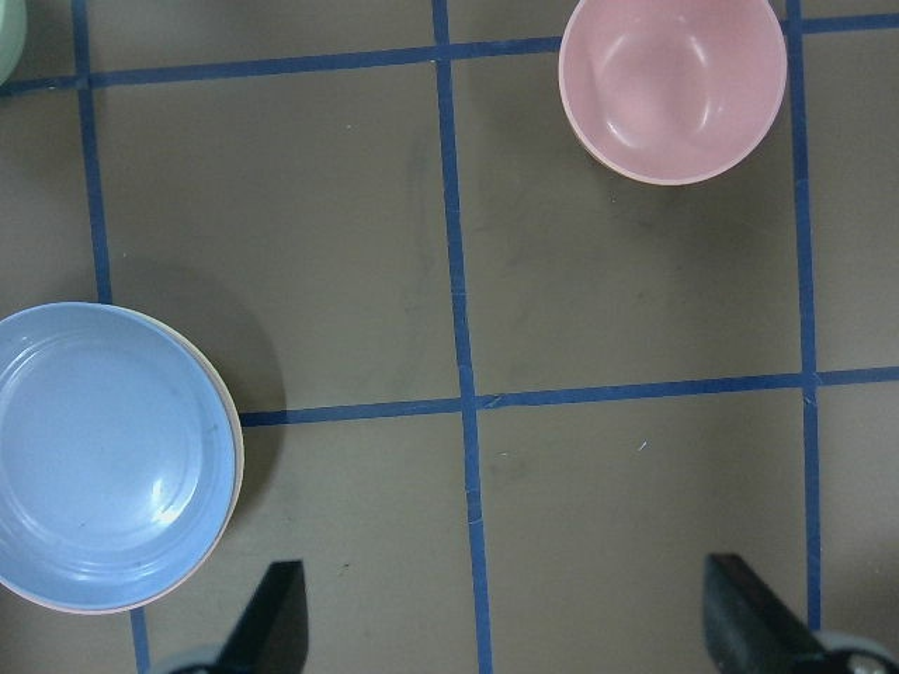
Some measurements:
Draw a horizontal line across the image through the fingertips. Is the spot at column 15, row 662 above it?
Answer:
no
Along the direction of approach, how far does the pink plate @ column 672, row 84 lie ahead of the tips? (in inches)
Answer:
11.5
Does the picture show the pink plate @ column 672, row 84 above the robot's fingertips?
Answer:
yes
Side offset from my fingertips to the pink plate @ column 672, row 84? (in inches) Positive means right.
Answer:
5.3
